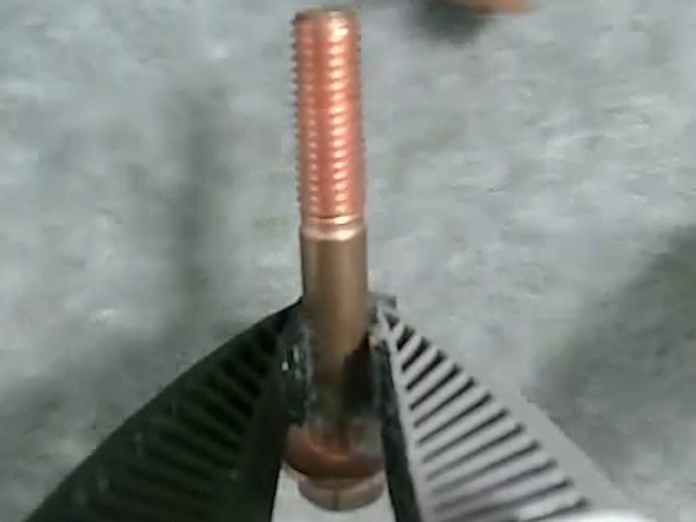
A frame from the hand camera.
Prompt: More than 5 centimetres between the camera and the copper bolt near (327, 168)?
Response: Yes.

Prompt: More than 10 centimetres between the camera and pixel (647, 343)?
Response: Yes.

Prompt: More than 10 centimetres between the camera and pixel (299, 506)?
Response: Yes.

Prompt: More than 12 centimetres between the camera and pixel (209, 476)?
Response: No.

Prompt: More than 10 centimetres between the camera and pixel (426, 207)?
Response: Yes.

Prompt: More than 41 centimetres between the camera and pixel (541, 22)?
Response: No.

